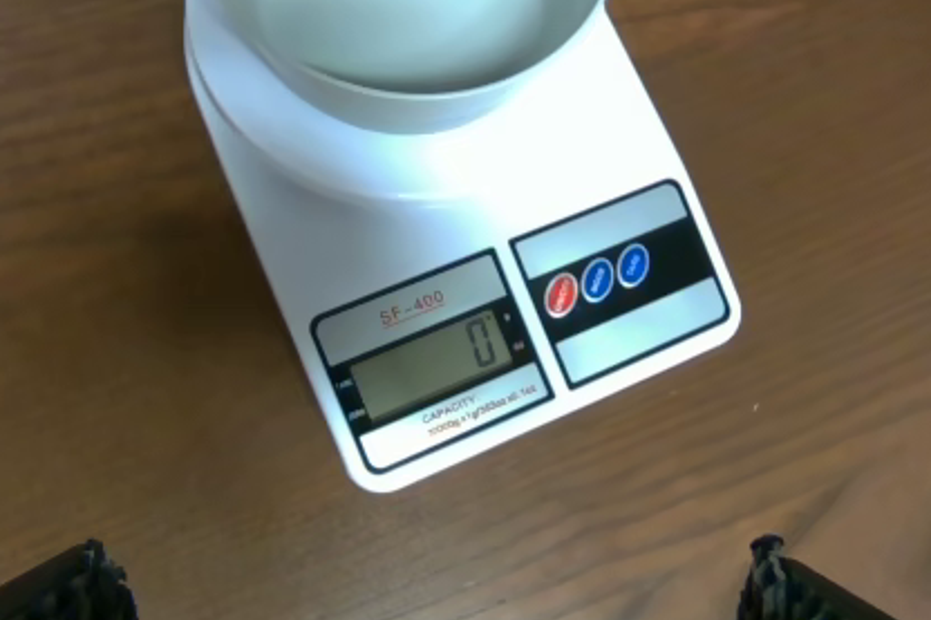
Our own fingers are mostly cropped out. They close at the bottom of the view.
How far past the fingertips, in the pointing direction, is the red button at column 560, row 296 (cm)? Tell me briefly. About 16 cm, forward only.
How far is the red button at column 560, row 296 laterally from where the fingertips are (cm)? Tell me briefly. Maybe 4 cm to the right.
How far ahead of the fingertips is the blue TARE button at column 636, row 254, measured along the gripper's pointing direction (cm)? Answer in a sentence. That'd be 17 cm.
Compute the distance along the gripper's forward axis from the finger tips to the white scale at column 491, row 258. I need it in cm. Tell me briefly. 16 cm or so.
